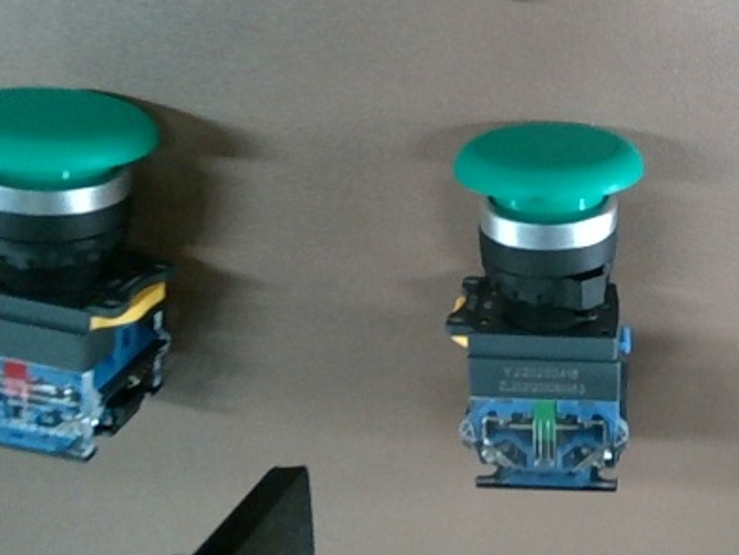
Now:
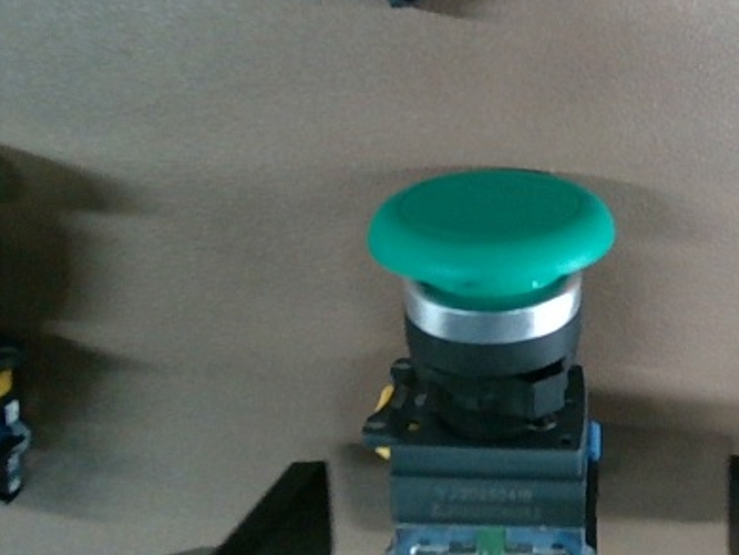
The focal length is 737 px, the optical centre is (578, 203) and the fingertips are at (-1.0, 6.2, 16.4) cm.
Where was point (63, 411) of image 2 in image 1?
[196, 322]
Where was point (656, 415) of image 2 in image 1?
[676, 328]
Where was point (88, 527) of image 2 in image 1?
[211, 417]
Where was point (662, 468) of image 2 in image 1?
[681, 374]
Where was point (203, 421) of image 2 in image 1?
[307, 329]
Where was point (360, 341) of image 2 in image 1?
[436, 264]
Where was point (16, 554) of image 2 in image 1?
[155, 439]
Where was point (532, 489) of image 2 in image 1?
[578, 369]
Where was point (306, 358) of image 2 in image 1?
[392, 279]
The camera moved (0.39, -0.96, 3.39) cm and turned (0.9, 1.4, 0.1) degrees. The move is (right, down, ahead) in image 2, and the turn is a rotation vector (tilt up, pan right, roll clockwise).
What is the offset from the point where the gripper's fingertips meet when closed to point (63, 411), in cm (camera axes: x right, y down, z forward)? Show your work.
In image 1: (196, 322)
Lens distortion: small
With the camera's turn undone = (196, 322) rotated by (-0.9, -1.4, -0.1) degrees = (172, 336)
Disparity in x = 172 - 63 = 109 px
Pixels from centre = 172 - 578 = -406 px
Depth = (focal length × move right - pixels from centre × move ahead) / disparity = (737 × 0.39 - (-406) × 3.39) / 109 = (287.43 - (-1376.34)) / 109 = 1663.77 / 109 = 15.3 cm
Right of the camera = (x - centre x) × depth / focal length = (63 - 578) × 15.3 / 737 = -10.7 cm
Down from the camera = (y - centre y) × depth / focal length = (411 - 203) × 15.3 / 737 = 4.3 cm
From the fingertips = (right, down, depth) - fingertips = (-10.7, 4.3, 15.3) - (-1.0, 6.2, 16.4) = (-9.7, -1.9, -1.1) cm
If I closed now, would that point be between the fingertips? no
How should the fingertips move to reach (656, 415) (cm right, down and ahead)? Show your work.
In image 1: (676, 328)
Lens distortion: small
With the camera's turn undone = (676, 328) rotated by (-0.9, -1.4, -0.1) degrees = (658, 339)
Disparity in y = 339 - 415 = -76 px
Pixels from centre = 339 - 203 = 136 px
Depth = (focal length × move down - pixels from centre × move ahead) / disparity = (737 × (-0.96) - 136 × 3.39) / (-76) = (-707.52 - 461.04) / (-76) = -1168.56 / (-76) = 15.4 cm
Right of the camera = (x - centre x) × depth / focal length = (656 - 578) × 15.4 / 737 = 1.6 cm
Down from the camera = (y - centre y) × depth / focal length = (415 - 203) × 15.4 / 737 = 4.4 cm
From the fingertips = (right, down, depth) - fingertips = (1.6, 4.4, 15.4) - (-1.0, 6.2, 16.4) = (2.6, -1.8, -1.0) cm
If I closed now, would that point be between the fingertips? maybe
